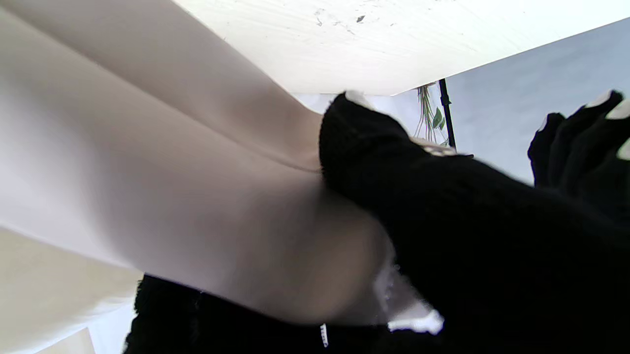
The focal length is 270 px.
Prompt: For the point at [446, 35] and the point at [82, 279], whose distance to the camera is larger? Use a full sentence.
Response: As for the point at [446, 35] and the point at [82, 279], the farther away is the point at [446, 35].

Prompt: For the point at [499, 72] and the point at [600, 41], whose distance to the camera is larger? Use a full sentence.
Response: As for the point at [499, 72] and the point at [600, 41], the farther away is the point at [499, 72].

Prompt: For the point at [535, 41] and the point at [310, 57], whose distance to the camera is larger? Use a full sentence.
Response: As for the point at [535, 41] and the point at [310, 57], the farther away is the point at [535, 41].

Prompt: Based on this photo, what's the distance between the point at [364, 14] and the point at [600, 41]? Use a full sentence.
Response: Measured in 3D, the distance from the point at [364, 14] to the point at [600, 41] is 1011 mm.

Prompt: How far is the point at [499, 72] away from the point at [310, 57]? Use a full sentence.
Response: The segment joining the point at [499, 72] and the point at [310, 57] has a length of 984 mm.

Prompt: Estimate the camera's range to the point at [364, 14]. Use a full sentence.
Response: Seen from the camera, the point at [364, 14] lies at a depth of 317 mm.

